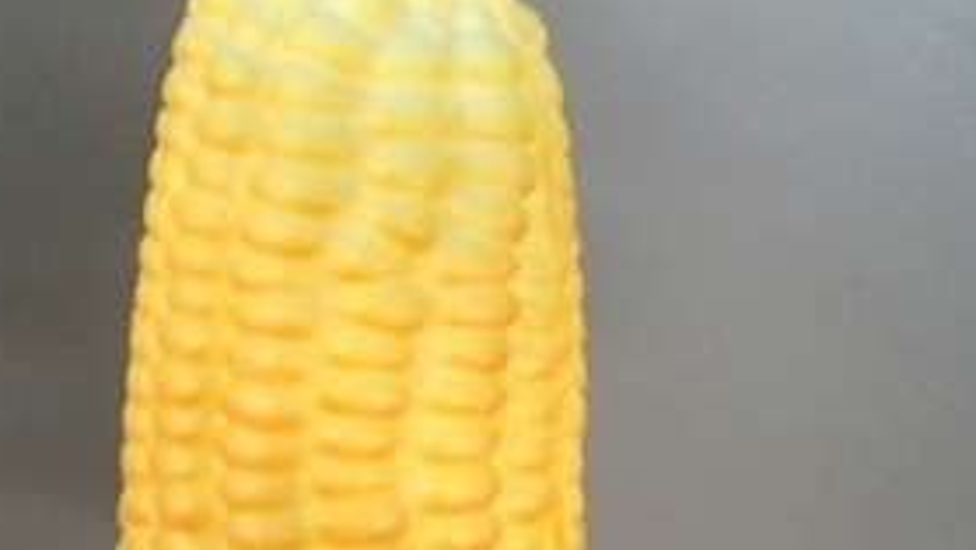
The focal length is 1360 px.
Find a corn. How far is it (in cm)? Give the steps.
Location: (355, 394)
Endpoints: (134, 320), (578, 320)
Size in pixels = 578 - 134 = 444 px
Physical size ≈ 4.0 cm
Depth = focal length × physical size / size in pixels = 1360 × 4.0 / 444 = 12.3 cm
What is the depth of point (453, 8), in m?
0.119
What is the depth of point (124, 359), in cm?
34.5
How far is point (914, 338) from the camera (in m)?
0.341
